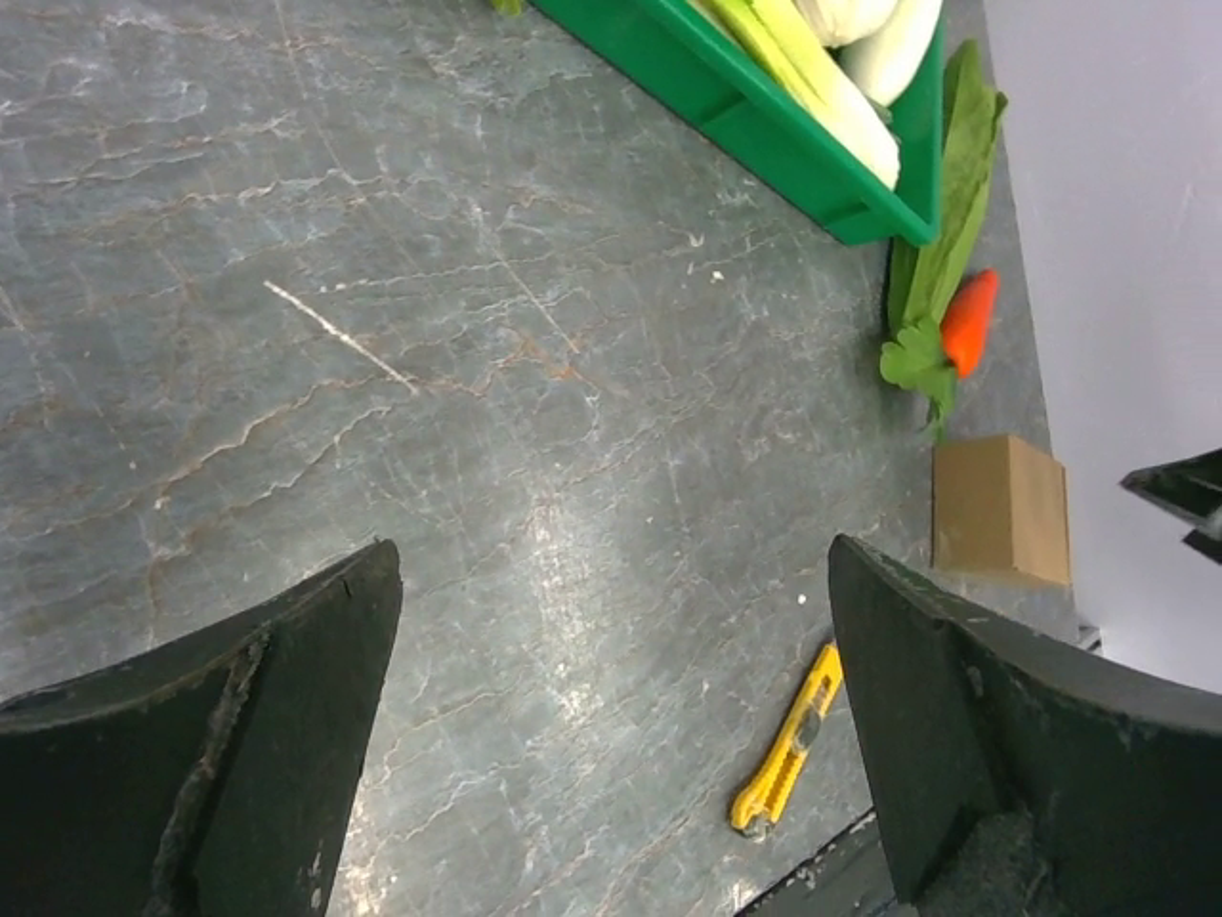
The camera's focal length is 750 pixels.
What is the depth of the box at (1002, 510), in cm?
56.4
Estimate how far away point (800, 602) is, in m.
0.463
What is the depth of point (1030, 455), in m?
0.575
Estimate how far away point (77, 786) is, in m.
0.061
